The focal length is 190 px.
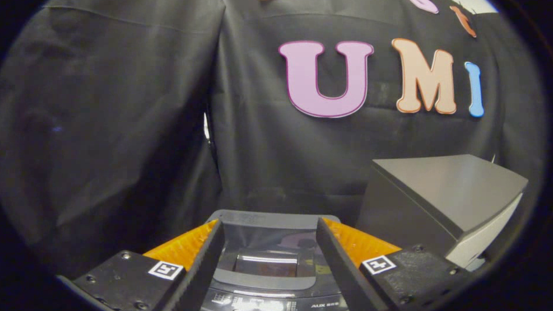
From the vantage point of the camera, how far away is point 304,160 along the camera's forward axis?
482mm

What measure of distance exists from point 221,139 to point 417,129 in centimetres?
52.3

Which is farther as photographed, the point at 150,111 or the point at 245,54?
the point at 245,54

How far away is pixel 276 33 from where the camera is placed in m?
0.41

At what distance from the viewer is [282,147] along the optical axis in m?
0.48

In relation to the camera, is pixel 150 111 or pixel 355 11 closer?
pixel 150 111

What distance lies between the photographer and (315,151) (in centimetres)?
47.4

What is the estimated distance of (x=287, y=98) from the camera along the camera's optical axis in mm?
457

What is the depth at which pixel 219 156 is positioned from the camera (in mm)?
478

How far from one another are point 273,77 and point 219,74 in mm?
141

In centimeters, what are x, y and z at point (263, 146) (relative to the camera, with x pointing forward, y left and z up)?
(48.7, 3.4, 2.5)

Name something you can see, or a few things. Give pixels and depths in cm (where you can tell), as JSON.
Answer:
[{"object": "plain grey box-shaped cabinet", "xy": [445, 200]}, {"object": "creased black cloth wall", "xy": [127, 118], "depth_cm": 24.2}, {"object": "dark grey top-loading washing machine", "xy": [273, 299]}]

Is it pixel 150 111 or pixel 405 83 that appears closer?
pixel 150 111

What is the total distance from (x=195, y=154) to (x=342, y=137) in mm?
365

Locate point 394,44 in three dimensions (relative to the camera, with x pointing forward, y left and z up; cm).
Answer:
(35.5, -32.1, 33.4)

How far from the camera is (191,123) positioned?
1.323 feet

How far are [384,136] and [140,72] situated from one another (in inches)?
22.18

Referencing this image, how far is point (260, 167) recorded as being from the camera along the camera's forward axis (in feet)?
1.64
